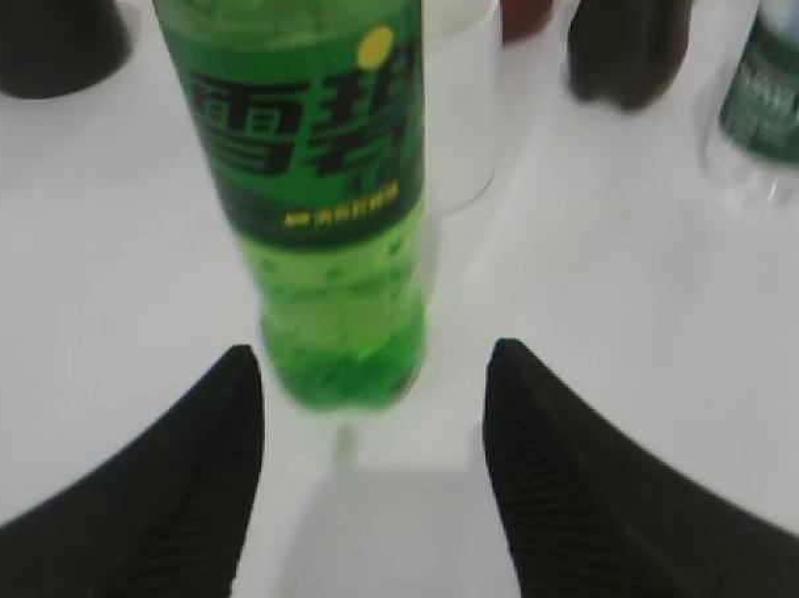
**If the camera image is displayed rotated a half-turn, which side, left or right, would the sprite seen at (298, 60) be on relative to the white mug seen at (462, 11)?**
right

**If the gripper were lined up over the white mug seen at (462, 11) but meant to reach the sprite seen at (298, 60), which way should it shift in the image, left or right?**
left

